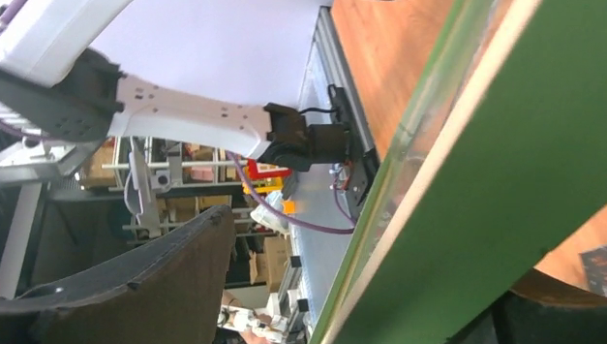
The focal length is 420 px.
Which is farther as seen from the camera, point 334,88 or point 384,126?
point 334,88

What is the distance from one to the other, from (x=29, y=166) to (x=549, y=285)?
1021mm

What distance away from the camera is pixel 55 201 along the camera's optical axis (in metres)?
4.46

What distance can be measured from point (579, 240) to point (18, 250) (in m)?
4.71

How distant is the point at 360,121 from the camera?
612mm

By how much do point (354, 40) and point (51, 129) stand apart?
420 mm

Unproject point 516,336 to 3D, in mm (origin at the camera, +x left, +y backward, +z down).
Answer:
(-34, -64, 26)

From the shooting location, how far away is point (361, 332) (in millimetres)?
91

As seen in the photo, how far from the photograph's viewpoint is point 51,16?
1.208ft

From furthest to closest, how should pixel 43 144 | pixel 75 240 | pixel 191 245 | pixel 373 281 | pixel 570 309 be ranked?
pixel 75 240 → pixel 43 144 → pixel 191 245 → pixel 373 281 → pixel 570 309

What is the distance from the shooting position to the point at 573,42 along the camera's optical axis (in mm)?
41

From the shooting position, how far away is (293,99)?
100.1 centimetres

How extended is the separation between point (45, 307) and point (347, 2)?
0.68 metres

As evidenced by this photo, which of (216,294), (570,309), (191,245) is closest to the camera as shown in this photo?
(570,309)

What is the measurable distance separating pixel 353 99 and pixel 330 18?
22.3cm

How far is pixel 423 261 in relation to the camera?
6.9cm

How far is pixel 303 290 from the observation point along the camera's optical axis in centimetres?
101.5

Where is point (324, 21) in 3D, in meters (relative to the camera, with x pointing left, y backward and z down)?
(-0.043, -0.785, -0.286)

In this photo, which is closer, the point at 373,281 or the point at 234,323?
the point at 373,281

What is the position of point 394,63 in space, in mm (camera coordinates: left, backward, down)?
(-113, -503, -134)

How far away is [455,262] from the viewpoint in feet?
0.22

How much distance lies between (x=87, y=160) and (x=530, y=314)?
1.02m

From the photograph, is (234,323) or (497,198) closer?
(497,198)
